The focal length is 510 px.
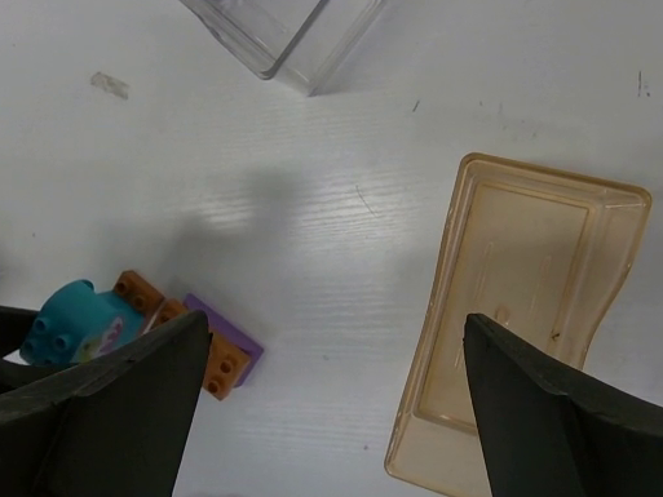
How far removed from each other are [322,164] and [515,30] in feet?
0.425

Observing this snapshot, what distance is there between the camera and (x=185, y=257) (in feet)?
1.112

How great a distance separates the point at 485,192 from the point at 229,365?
18.1cm

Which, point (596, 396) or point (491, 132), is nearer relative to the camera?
point (596, 396)

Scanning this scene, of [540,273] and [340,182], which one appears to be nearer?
[540,273]

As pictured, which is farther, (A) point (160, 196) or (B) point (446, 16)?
(A) point (160, 196)

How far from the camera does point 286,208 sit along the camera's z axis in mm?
316

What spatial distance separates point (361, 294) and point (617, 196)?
149mm

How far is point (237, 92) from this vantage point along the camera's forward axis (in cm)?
31.9

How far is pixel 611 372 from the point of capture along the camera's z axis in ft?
0.887

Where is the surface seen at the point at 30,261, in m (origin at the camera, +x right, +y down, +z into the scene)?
(-0.219, 0.010, 0.376)

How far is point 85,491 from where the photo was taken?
85mm

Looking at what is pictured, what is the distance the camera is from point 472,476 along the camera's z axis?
0.260 meters

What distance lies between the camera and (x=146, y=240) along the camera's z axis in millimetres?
346

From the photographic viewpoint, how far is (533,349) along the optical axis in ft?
0.361

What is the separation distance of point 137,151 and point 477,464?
29.0 centimetres

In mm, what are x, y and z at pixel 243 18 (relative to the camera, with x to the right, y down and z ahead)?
(-53, -140, 313)
